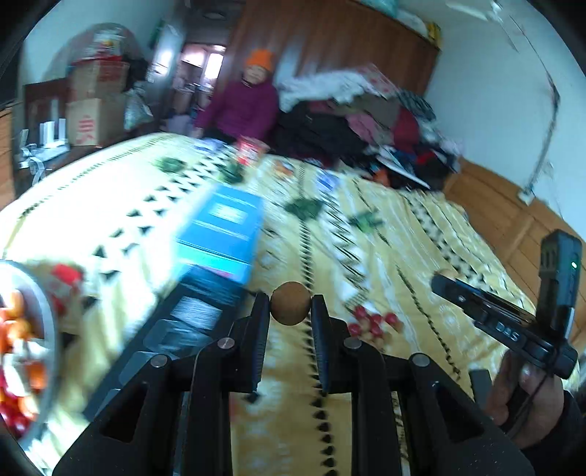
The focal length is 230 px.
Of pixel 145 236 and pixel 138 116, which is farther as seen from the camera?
pixel 138 116

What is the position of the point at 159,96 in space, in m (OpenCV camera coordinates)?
(-1.443, -1.616, 1.744)

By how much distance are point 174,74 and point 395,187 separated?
274.7 cm

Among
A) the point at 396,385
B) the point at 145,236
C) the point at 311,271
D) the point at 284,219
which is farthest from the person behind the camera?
the point at 284,219

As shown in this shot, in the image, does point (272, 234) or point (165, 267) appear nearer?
point (165, 267)

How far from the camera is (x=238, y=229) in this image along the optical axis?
0.850 ft

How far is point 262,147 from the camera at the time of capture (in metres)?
0.907

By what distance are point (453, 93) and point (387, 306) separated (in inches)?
78.69

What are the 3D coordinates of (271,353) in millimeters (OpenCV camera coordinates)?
(-30, 153, 291)

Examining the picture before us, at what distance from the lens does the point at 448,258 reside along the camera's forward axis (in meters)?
0.732

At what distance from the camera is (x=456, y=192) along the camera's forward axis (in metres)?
1.176

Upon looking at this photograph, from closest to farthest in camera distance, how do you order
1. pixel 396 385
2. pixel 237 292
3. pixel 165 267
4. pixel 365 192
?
pixel 396 385
pixel 237 292
pixel 165 267
pixel 365 192

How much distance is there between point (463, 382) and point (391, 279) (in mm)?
338

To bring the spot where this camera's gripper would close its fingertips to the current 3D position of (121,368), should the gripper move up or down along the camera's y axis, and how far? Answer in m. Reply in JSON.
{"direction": "down", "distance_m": 0.045}

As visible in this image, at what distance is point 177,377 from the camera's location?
0.201ft

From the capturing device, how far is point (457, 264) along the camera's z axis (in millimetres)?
691

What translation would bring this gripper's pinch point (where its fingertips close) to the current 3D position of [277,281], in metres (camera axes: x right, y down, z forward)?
(-0.027, 0.035, 0.285)

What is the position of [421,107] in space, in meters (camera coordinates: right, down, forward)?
(1.093, -1.161, 1.426)

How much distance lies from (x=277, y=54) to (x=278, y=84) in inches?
19.86

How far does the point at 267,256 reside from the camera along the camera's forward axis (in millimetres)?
461

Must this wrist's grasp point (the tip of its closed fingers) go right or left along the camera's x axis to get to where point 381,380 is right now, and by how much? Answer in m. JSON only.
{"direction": "right", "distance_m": 0.027}

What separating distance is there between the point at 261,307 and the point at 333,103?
5.237ft

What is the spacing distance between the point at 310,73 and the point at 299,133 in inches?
30.19

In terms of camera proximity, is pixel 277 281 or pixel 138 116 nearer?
pixel 277 281

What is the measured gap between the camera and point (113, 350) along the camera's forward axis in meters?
0.188

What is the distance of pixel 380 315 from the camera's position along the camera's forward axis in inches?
16.44

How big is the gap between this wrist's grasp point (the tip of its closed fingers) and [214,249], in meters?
0.118
